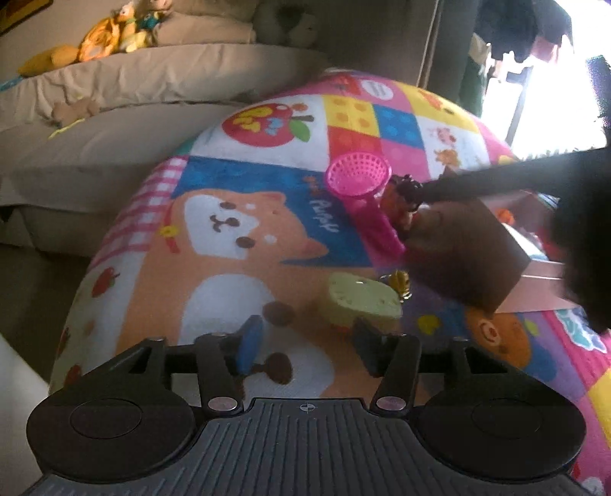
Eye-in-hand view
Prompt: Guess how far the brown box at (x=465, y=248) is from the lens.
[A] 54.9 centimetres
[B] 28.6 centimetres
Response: B

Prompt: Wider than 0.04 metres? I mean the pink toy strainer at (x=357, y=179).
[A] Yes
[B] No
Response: A

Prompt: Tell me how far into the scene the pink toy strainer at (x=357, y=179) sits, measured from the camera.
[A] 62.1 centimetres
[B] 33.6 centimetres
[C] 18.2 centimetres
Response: B

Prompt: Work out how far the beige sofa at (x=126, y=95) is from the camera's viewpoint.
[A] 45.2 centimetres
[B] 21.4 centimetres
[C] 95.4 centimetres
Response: C

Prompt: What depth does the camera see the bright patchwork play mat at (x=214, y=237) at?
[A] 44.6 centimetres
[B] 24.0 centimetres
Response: B

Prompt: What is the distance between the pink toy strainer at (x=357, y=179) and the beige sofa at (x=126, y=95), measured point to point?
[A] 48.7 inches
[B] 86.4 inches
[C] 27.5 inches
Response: A

